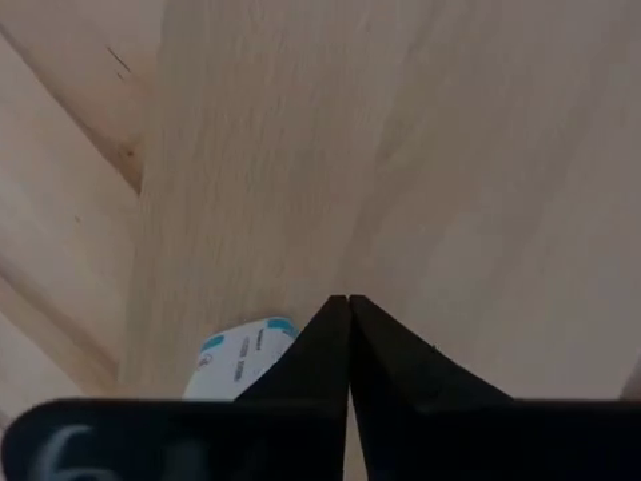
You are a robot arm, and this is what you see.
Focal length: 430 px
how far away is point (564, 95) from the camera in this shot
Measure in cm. 13.6 cm or so.
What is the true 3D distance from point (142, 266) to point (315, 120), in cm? It comes to 7.9 cm.
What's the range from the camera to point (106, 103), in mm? 175 mm or so.
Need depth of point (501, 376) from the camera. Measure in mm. I'd say 169 mm.
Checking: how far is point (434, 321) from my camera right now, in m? Roughly 0.160 m.
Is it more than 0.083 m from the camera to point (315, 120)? Yes.
